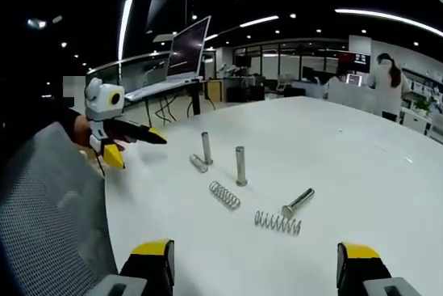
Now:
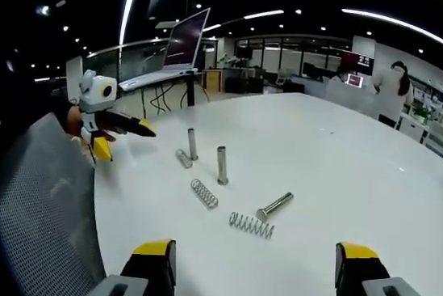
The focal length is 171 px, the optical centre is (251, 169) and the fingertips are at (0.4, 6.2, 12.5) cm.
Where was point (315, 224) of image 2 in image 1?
[339, 217]
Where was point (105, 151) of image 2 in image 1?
[116, 158]
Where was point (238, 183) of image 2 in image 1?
[257, 183]
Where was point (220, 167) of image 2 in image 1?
[239, 168]
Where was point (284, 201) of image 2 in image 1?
[306, 197]
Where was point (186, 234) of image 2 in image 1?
[208, 236]
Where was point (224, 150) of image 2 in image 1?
[243, 150]
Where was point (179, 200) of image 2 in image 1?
[197, 204]
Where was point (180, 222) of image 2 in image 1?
[200, 225]
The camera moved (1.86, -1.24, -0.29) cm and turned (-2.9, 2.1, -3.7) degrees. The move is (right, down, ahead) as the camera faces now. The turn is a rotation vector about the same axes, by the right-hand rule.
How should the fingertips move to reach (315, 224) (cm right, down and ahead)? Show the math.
In image 1: (339, 217)
Lens distortion: too large to triangulate
Depth ~ 19.9 cm
Right of the camera ~ 8.2 cm
Down from the camera ~ 7.0 cm
Offset = (right, down, depth) - fingertips = (8.2, 7.0, 19.9) - (0.4, 6.2, 12.5) = (7.8, 0.8, 7.4) cm
Between the fingers? no
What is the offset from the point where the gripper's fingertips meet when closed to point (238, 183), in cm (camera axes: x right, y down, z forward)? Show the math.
In image 1: (257, 183)
Lens distortion: small
Corrected for the turn = (257, 183) rotated by (2.9, -2.1, 3.7) degrees = (250, 174)
Parallax in x = 250 - 238 = 12 px
Pixels from centre = 250 - 251 = -1 px
Depth = (focal length * move right - pixels from centre * move ahead) / parallax = (171 * 1.86 - (-1) * (-0.29)) / 12 = (318.06 - 0.29) / 12 = 317.77 / 12 = 26.5 cm
Right of the camera = (x - centre x) * depth / focal length = (238 - 251) * 26.5 / 171 = -2.0 cm
Down from the camera = (y - centre y) * depth / focal length = (183 - 169) * 26.5 / 171 = 2.2 cm
Offset = (right, down, depth) - fingertips = (-2.0, 2.2, 26.5) - (0.4, 6.2, 12.5) = (-2.4, -4.0, 14.0) cm
Between the fingers? no
